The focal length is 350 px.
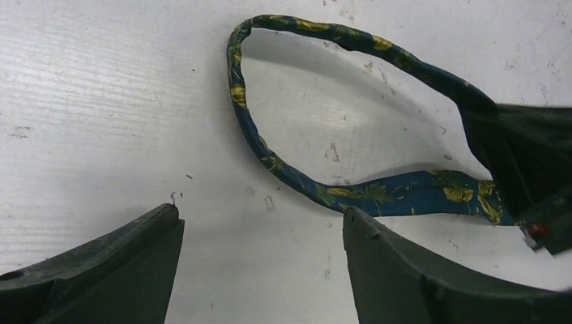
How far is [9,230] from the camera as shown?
0.547 feet

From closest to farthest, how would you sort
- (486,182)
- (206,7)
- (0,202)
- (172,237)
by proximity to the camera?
1. (172,237)
2. (0,202)
3. (206,7)
4. (486,182)

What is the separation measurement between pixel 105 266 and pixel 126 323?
0.072 feet

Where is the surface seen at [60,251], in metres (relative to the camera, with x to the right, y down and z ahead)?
(-0.119, 0.047, 0.177)

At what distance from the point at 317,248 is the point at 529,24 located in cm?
31.5

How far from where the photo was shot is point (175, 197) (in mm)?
204

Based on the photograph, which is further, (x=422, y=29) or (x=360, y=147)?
(x=422, y=29)

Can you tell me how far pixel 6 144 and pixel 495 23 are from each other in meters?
0.39

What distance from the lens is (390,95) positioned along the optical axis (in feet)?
0.91

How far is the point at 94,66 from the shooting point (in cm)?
18.2

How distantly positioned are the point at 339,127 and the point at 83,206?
0.17 meters

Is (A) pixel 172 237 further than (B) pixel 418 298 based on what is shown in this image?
Yes

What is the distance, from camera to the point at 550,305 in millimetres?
41

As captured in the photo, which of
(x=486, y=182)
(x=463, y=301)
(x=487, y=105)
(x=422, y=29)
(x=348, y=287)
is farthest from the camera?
(x=486, y=182)

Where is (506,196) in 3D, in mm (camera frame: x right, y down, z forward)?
(142, 22, 229)

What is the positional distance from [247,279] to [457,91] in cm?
19.3

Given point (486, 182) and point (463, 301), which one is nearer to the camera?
point (463, 301)

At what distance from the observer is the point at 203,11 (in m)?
0.21

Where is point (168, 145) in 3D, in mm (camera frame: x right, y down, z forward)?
(-69, -10, 201)

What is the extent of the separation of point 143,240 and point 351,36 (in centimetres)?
17.6

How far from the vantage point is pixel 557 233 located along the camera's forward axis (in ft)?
0.61

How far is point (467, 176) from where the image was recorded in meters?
0.31

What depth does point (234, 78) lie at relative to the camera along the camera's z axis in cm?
20.8
